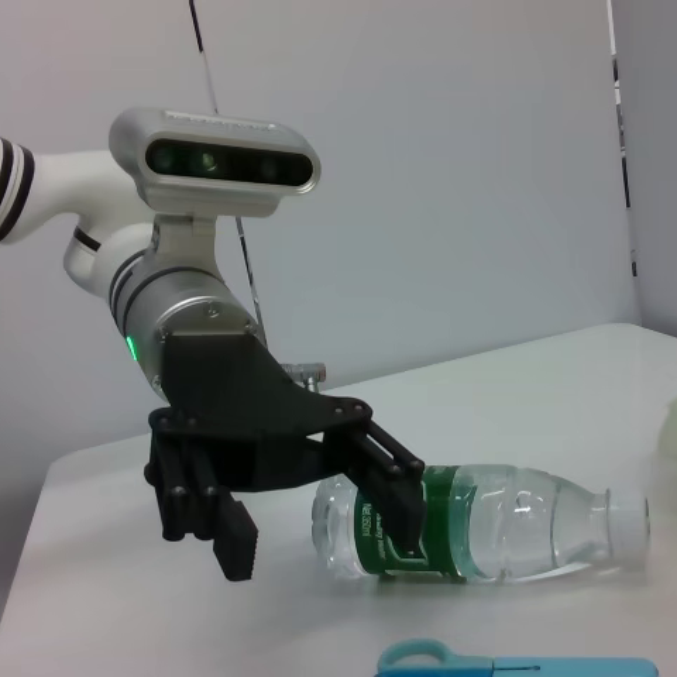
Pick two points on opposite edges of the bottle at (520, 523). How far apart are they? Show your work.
Physical span ≈ 17.8 cm
Endpoints: (313, 523), (648, 523)
Span in the image = 648 - 313 = 335 px
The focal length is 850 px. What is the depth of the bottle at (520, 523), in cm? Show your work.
Distance = focal length * physical span / span in the image = 850 * 17.8 / 335 = 45.2 cm
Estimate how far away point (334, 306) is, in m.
0.87
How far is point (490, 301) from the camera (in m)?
0.90
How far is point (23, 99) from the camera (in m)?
0.76
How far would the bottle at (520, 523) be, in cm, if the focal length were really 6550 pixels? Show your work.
Distance = focal length * physical span / span in the image = 6550 * 17.8 / 335 = 348.0 cm
